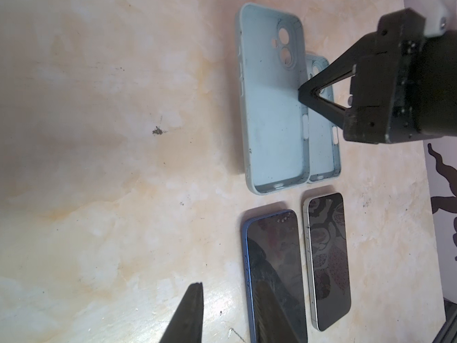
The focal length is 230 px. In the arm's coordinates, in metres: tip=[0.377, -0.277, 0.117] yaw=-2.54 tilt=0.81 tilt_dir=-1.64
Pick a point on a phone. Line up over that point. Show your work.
Phone: pixel (323, 212)
Spot straight below the gripper: (154, 251)
Error right in the image ≈ 0.205 m
Error up in the image ≈ 0.022 m
Image right, in the arm's axes = (cos(yaw), sin(yaw)) = (cos(-2.54), sin(-2.54)) = (-0.824, -0.566)
Image up, in the arm's axes = (-sin(yaw), cos(yaw)) = (0.566, -0.824)
Move = error right · image right + error up · image up = 0.205 · (-0.824, -0.566) + 0.022 · (0.566, -0.824) = (-0.156, -0.134) m
Goal = tip + move = (0.377, -0.277) + (-0.156, -0.134) = (0.221, -0.411) m
Distance to move = √((-0.156)² + (-0.134)²) = 0.206 m
Lined up before moving (within 0.02 m)? 0.206 ≥ 0.02, so no
